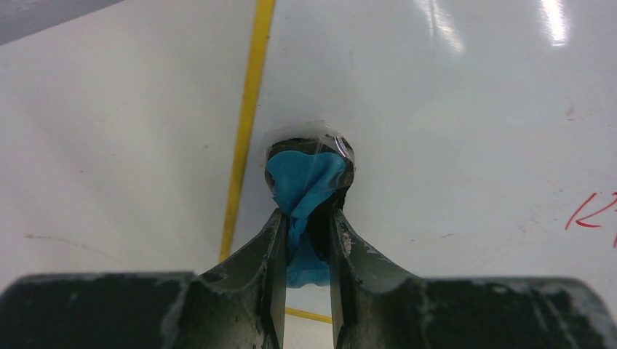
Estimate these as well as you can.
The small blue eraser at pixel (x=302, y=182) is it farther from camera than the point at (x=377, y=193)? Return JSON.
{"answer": false}

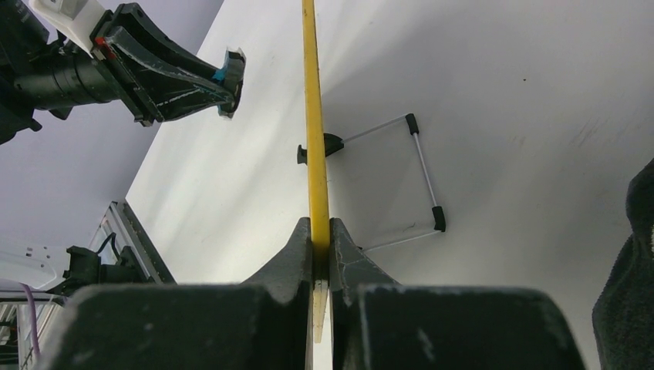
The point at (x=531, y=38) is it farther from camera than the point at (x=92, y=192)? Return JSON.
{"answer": false}

